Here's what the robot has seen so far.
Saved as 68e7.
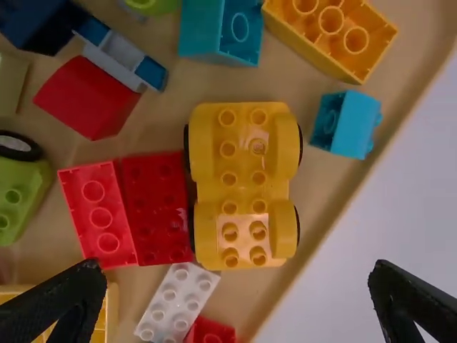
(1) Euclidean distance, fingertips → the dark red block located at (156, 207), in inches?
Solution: 3.0 inches away.
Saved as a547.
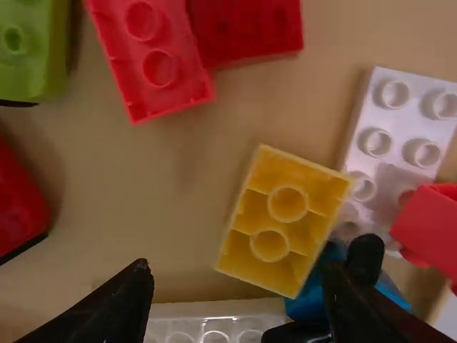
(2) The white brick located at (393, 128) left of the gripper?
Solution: No.
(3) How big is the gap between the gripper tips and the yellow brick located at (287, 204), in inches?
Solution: It measures 1.2 inches.
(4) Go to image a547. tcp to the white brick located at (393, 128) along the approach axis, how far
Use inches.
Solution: 0.9 inches forward.
